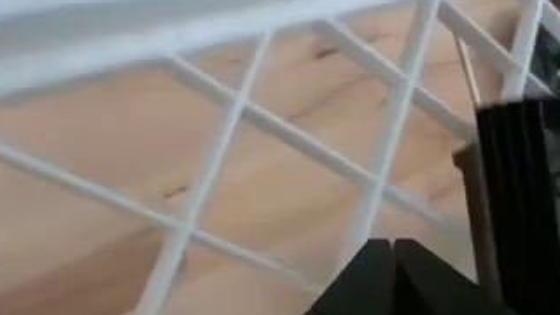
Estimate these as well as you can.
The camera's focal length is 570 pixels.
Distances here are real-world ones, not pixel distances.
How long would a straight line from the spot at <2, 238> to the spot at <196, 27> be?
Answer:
15.1cm.
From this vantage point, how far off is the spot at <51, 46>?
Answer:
8.9cm.
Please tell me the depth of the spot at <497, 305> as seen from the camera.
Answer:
7.3cm.
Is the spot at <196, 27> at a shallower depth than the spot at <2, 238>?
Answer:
Yep.
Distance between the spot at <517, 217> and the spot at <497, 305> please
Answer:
5.9cm.
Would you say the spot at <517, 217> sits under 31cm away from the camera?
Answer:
Yep.
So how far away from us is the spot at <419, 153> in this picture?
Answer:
32.2cm.
